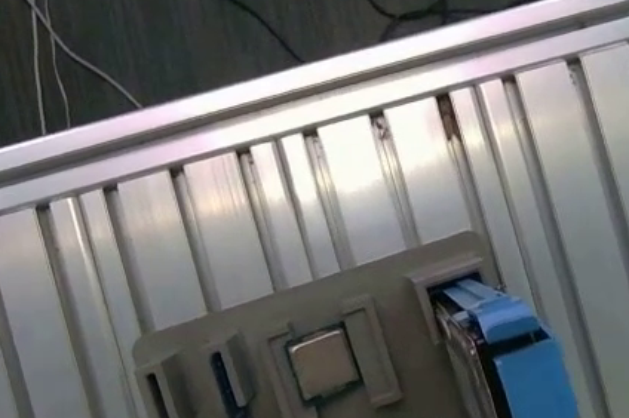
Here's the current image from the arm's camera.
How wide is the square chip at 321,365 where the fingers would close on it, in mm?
Somewhere near 32 mm.
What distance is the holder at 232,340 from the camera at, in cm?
It's 31.8 cm away.
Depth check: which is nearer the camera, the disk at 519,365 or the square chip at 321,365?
The nearer one is the disk.
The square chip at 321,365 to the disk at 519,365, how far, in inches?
Roughly 6.4 in.
